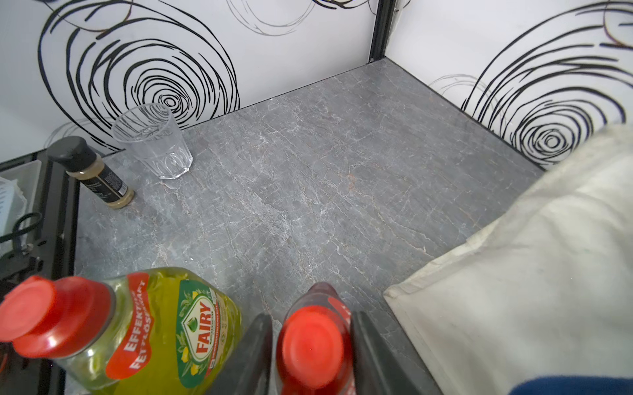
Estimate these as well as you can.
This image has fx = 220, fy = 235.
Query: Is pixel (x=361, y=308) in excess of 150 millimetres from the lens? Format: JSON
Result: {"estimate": true}
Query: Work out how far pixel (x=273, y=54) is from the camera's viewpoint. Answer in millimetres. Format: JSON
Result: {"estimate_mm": 506}
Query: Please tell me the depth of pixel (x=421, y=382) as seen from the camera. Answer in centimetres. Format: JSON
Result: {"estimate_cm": 22.9}
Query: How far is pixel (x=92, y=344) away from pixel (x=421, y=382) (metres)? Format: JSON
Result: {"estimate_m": 0.278}
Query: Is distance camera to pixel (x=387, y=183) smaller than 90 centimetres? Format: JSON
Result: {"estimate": true}
